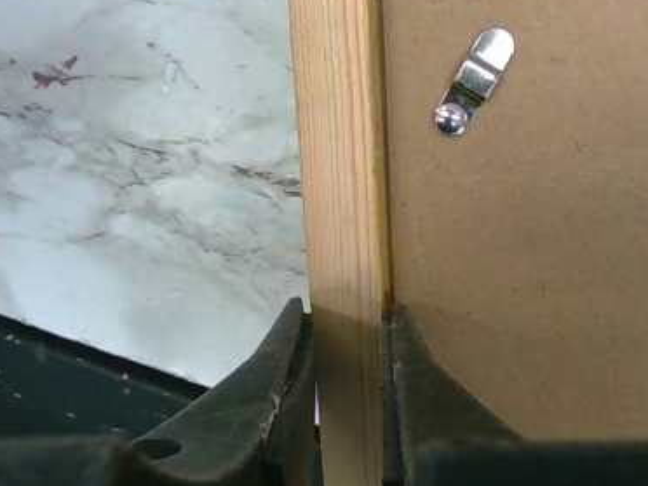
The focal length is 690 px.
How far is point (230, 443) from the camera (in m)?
0.08
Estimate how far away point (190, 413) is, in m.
0.09
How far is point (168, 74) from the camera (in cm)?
17.9
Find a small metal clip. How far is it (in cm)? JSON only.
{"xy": [478, 79], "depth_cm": 13.8}
